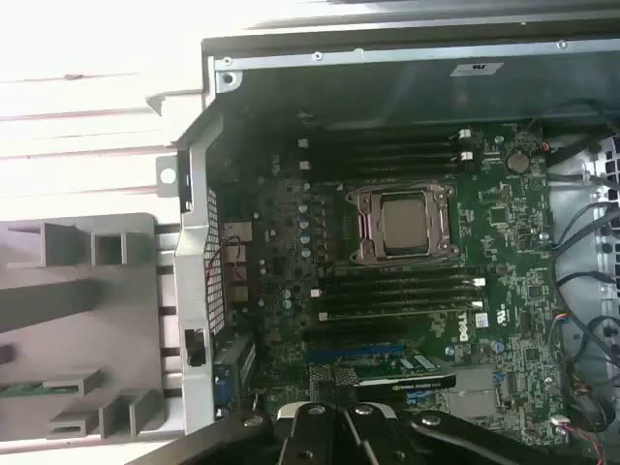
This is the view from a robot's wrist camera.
Q1. Report the depth value at the grey holder block at column 88, row 330.
A. 0.60 metres
B. 0.36 metres
A1. B

Q2. camera to the motherboard at column 504, row 252 distance pls
A. 0.67 metres
B. 1.24 metres
C. 0.36 metres
D. 2.28 metres
A2. C

Q3. I'd like the distance from the camera to the socket at column 406, row 226.
A. 0.22 metres
B. 0.35 metres
C. 0.08 metres
D. 0.13 metres
A3. B

